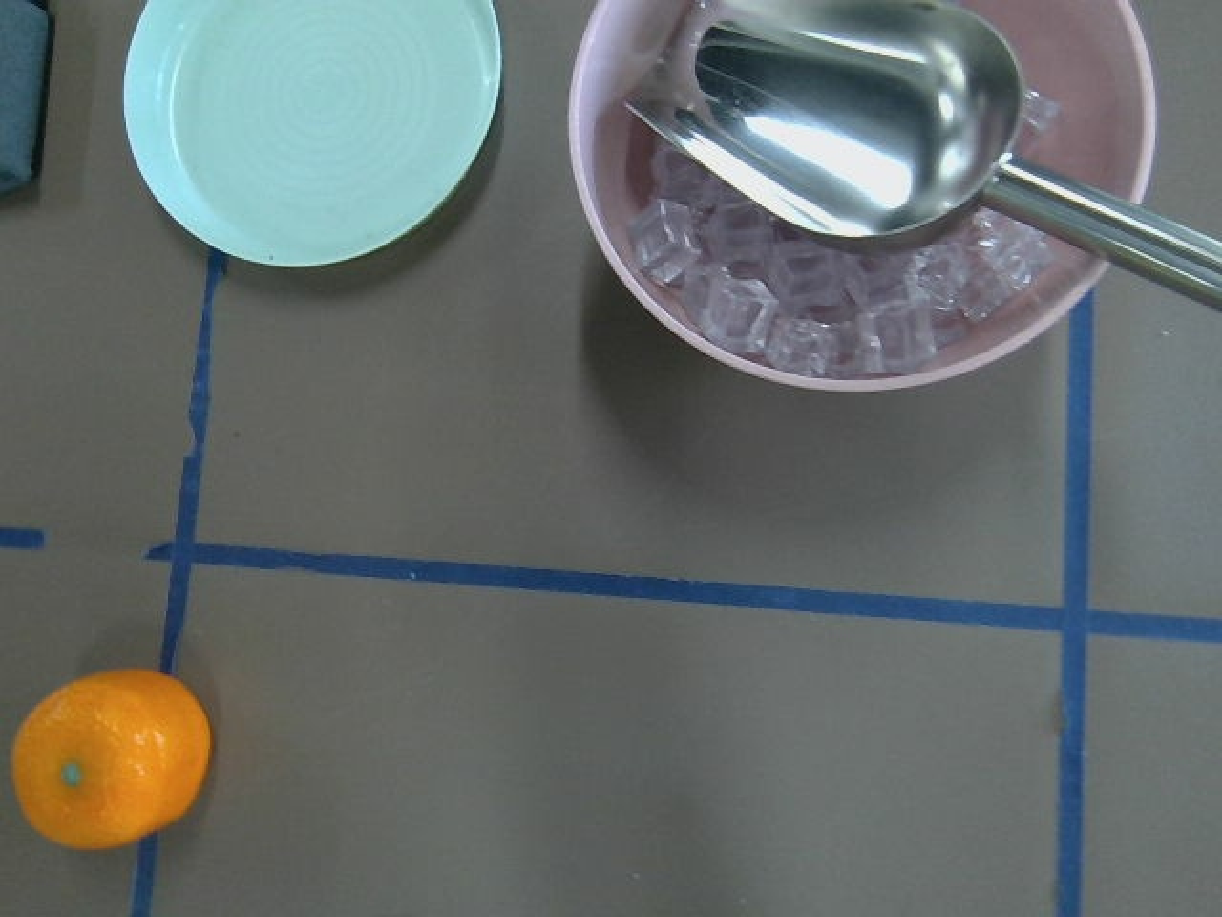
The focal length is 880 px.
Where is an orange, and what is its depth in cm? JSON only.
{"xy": [111, 753], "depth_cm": 36.0}
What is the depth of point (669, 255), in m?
0.36
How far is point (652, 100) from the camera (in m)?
0.34
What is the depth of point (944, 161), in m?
0.30
